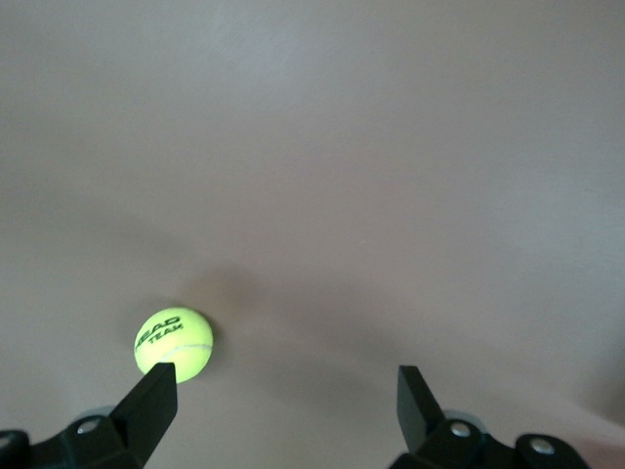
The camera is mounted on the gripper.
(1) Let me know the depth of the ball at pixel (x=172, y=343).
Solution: About 31.4 cm.
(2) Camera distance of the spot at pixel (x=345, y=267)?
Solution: About 36.5 cm.
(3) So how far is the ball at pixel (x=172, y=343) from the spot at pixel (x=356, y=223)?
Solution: About 19.3 cm.
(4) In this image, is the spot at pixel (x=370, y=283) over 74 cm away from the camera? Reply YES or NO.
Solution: NO.
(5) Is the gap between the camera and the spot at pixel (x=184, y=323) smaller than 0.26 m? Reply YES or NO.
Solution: NO.
